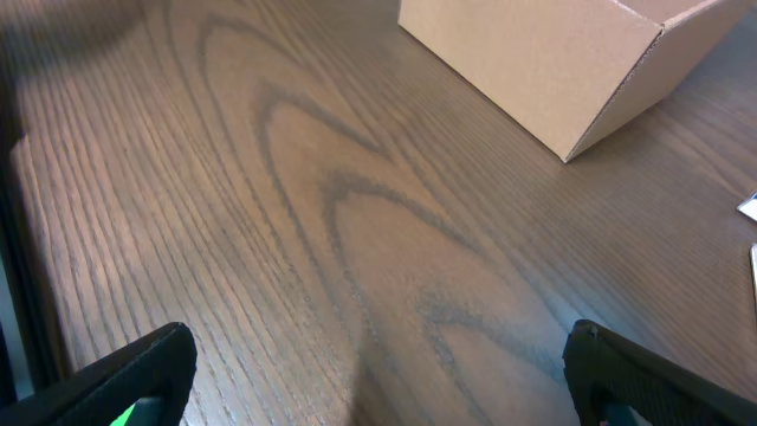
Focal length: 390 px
Is the box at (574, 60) at a distance of less than 10 centimetres from the tips of the gripper fingers? Answer: No.
